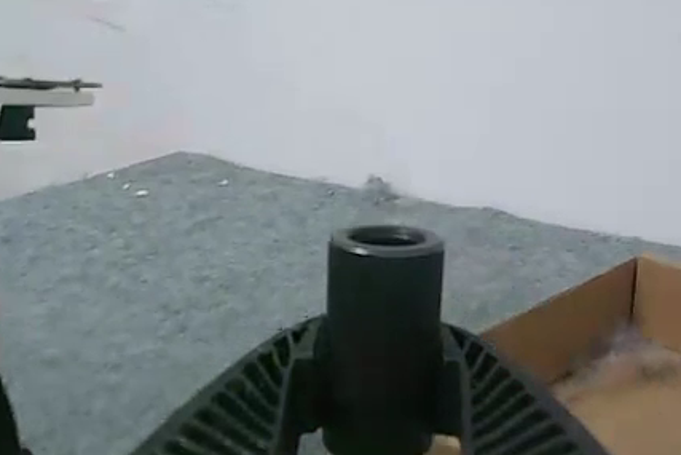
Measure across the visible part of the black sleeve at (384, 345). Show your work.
True size ≈ 1.9 cm
Edge pixels: (324, 344), (441, 346)
Size in pixels = sqrt((441 - 324)^2 + (346 - 344)^2) = 117 px
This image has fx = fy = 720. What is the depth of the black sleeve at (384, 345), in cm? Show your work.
Depth = focal length * true size / size in pixels = 720 * 1.9 / 117 = 11.7 cm
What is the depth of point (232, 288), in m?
0.440
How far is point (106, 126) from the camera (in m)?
0.860
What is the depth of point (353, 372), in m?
0.114
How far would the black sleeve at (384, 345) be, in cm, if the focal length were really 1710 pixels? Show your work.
Depth = focal length * true size / size in pixels = 1710 * 1.9 / 117 = 27.8 cm
